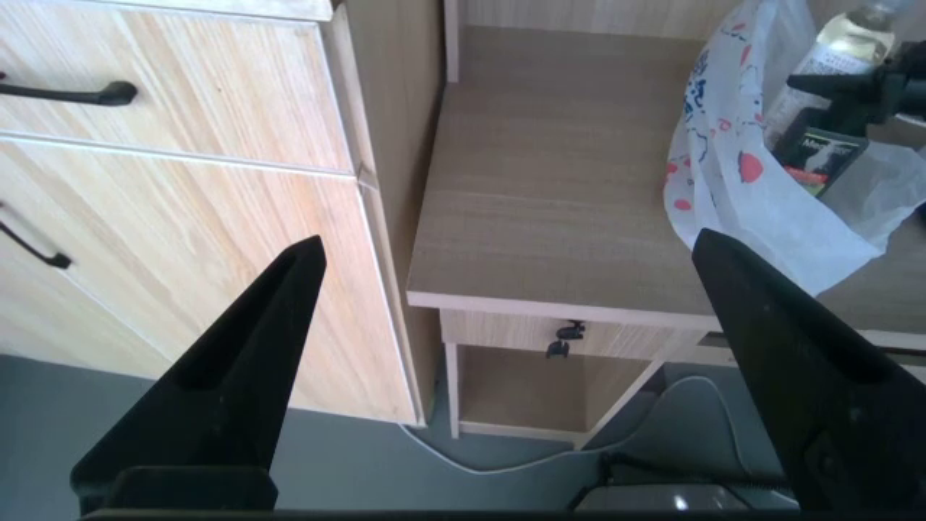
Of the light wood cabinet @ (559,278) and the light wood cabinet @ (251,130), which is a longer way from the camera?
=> The light wood cabinet @ (559,278)
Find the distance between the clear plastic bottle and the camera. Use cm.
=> 42 centimeters
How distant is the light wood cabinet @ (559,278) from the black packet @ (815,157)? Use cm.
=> 28 centimeters
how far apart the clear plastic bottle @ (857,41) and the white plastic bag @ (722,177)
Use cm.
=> 16 centimeters
